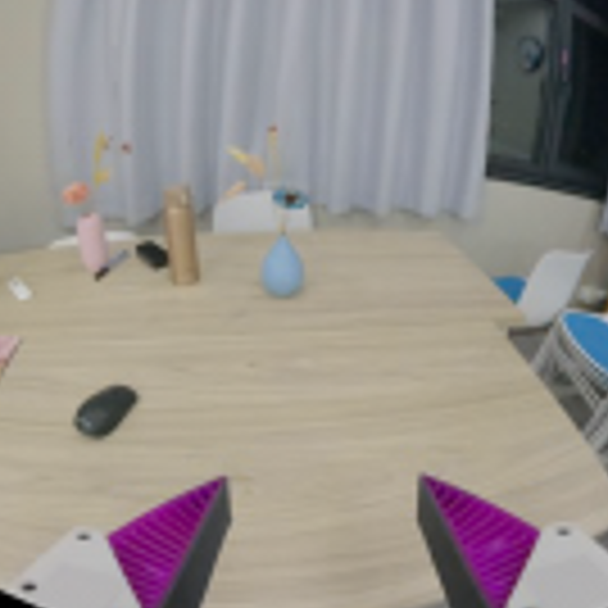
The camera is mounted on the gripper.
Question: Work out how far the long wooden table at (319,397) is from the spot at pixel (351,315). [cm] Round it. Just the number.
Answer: 24

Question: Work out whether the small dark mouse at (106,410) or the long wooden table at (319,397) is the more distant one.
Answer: long wooden table

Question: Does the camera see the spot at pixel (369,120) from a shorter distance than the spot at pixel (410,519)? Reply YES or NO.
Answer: NO.

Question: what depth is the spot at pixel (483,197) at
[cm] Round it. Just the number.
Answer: 165

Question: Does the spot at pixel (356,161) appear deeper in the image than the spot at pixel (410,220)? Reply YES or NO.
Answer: NO.

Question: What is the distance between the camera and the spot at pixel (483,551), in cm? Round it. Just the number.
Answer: 9

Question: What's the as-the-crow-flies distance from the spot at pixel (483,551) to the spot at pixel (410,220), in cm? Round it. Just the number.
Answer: 169

